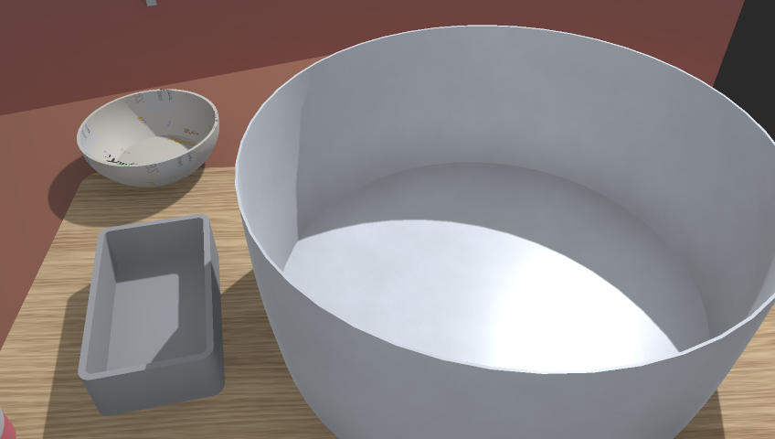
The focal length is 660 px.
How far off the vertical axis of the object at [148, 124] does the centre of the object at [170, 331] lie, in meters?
0.158

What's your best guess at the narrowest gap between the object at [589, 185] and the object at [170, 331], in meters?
0.027

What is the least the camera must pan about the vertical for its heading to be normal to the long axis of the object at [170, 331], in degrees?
77

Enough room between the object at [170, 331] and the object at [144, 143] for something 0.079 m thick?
no

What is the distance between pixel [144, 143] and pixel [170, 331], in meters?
0.192

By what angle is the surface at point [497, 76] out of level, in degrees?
88

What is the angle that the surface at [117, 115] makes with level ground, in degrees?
73

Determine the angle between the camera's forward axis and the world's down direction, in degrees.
48

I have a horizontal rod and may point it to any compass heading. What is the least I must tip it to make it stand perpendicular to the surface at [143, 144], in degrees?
89

